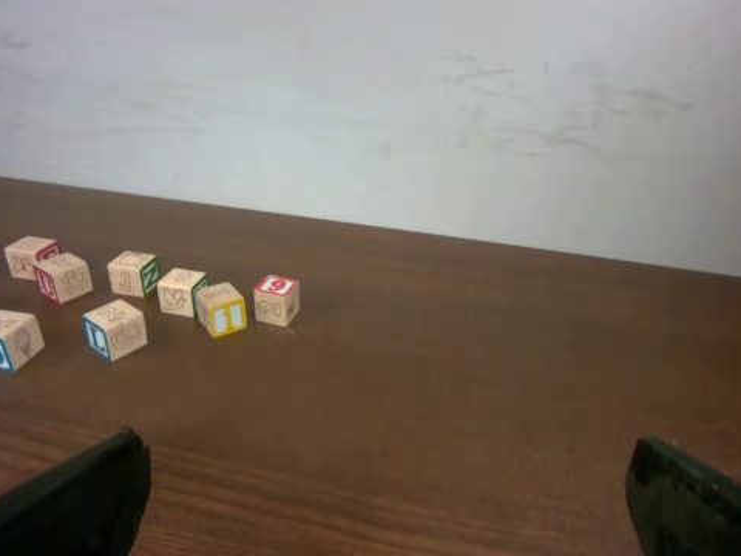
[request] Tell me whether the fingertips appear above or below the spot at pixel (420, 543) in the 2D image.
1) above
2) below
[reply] 1
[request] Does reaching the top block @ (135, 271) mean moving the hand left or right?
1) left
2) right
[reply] 1
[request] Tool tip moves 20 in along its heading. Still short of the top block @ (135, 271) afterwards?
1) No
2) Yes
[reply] 1
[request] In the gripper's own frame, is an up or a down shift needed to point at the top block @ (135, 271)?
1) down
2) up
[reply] 1
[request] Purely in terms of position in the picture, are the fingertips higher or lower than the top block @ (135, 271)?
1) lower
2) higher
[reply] 1
